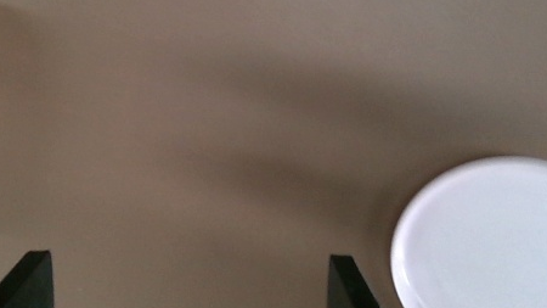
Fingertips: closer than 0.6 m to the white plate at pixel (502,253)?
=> Yes.
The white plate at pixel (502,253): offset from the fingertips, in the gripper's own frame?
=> 0.249 m right, 0.102 m down, 0.220 m forward.
